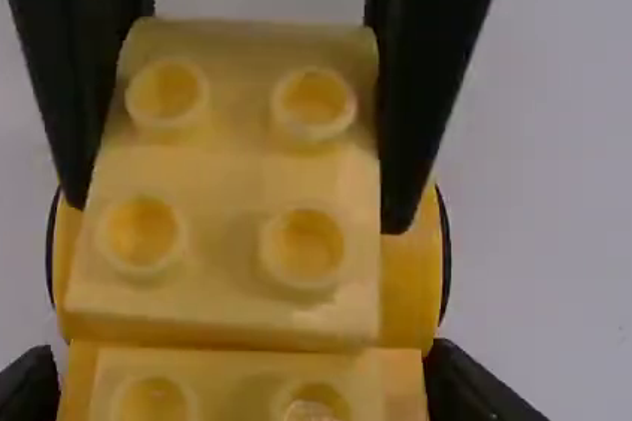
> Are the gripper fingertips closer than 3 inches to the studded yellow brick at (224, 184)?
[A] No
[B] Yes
[B] Yes
